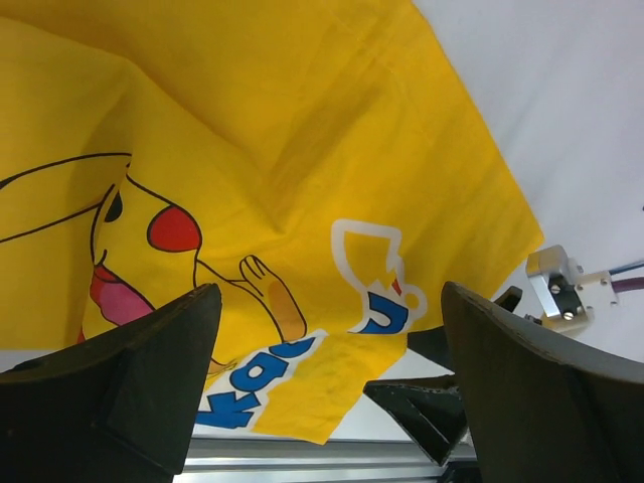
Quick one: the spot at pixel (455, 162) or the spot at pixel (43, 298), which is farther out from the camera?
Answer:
The spot at pixel (455, 162) is farther.
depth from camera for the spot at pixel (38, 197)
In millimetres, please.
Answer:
The depth is 219 millimeters.
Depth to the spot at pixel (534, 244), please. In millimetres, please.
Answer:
It's about 406 millimeters away.
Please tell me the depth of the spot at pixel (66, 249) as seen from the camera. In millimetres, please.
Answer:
I'd say 237 millimeters.
